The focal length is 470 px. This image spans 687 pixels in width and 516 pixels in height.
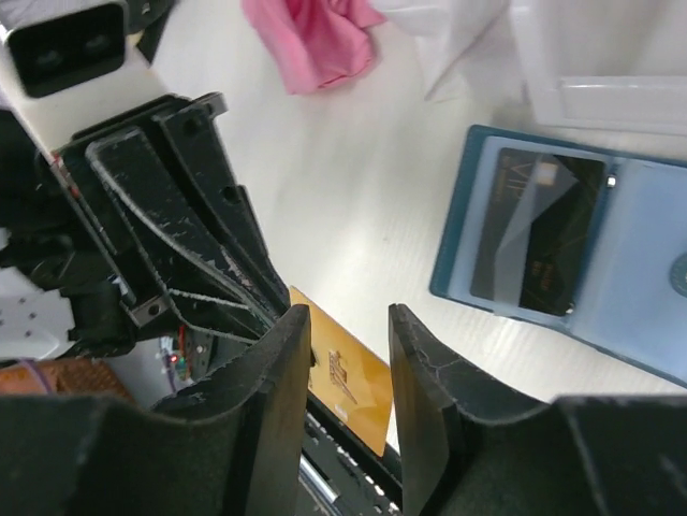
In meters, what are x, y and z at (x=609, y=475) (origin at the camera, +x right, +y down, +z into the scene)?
(0.018, 0.014, 0.030)

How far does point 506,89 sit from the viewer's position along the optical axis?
10.47 inches

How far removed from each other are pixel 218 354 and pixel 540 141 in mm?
428

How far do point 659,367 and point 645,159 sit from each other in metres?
0.10

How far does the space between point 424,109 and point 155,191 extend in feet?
0.66

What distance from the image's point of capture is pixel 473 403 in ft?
0.23

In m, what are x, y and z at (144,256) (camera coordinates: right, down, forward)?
(-0.092, -0.001, 0.217)

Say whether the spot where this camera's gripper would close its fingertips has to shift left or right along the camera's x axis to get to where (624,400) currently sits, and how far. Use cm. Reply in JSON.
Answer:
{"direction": "right", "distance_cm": 1.9}

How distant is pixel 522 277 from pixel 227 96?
379 millimetres

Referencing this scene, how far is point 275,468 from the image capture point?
87mm

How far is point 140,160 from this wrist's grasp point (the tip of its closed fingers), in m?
0.11

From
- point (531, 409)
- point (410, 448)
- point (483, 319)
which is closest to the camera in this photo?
point (531, 409)

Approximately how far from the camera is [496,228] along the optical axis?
10.09 inches

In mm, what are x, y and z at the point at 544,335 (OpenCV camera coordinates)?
(120, 46, 273)

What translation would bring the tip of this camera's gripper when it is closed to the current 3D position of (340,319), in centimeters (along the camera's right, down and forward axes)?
(-0.4, 3.6, 25.0)

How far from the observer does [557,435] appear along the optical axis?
1.43 inches

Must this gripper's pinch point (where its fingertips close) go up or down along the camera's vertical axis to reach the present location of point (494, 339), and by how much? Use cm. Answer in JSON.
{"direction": "down", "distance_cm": 3.5}

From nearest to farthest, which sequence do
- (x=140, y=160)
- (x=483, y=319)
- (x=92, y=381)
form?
(x=140, y=160), (x=483, y=319), (x=92, y=381)

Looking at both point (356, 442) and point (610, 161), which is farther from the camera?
point (356, 442)

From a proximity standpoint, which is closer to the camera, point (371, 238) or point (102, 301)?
point (371, 238)

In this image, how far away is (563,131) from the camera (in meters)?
0.26

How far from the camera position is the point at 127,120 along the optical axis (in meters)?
0.19

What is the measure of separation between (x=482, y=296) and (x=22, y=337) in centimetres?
45.1

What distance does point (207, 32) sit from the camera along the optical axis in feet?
1.70

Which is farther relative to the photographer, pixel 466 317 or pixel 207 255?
pixel 466 317

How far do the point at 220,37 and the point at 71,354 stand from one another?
37.6 centimetres

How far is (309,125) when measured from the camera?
0.41 m
